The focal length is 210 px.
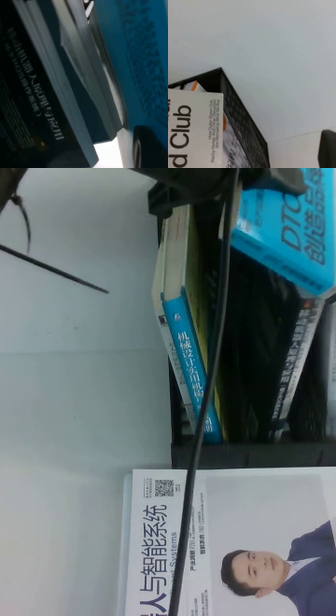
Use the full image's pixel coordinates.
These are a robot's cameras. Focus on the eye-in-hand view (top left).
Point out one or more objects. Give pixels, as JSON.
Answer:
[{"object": "blue cover", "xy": [147, 70]}]

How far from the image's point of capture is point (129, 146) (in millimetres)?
136

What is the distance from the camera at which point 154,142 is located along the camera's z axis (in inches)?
3.50

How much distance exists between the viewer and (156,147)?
3.34 inches

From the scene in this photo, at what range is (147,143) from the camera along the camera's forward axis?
8.8 cm

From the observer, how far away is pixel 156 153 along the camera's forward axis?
0.080m

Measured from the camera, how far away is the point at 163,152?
81mm
